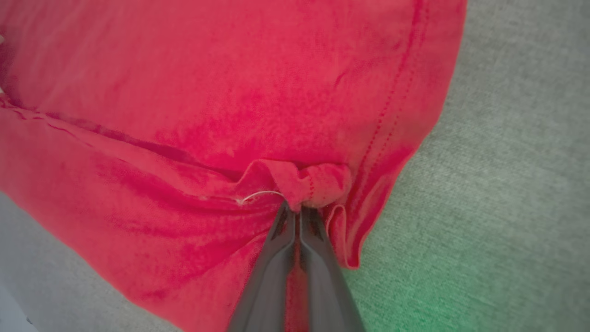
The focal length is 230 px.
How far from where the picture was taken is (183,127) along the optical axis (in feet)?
0.385

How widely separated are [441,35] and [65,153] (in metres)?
0.222

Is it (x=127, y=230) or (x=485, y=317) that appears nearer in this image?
(x=485, y=317)

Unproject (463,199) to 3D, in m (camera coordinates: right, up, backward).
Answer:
(0.066, -0.013, -0.086)

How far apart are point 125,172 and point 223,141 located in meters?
0.065

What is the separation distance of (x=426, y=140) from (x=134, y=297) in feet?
0.520

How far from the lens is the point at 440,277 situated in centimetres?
8.6

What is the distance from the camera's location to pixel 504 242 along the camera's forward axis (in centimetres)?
8.2

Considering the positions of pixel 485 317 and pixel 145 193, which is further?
pixel 145 193

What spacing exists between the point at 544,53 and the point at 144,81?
190 mm

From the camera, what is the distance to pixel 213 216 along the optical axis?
0.345ft

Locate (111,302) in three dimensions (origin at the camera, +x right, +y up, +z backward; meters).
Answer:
(-0.108, -0.082, -0.130)

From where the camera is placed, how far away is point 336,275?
0.061m

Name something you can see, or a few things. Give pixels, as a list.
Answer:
- loose thread (268, 192)

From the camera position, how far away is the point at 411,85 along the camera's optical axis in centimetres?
8.9

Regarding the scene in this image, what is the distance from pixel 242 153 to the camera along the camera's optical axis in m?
0.107

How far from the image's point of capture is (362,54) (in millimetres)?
95

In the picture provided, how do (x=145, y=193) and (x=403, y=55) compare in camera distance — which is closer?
(x=403, y=55)
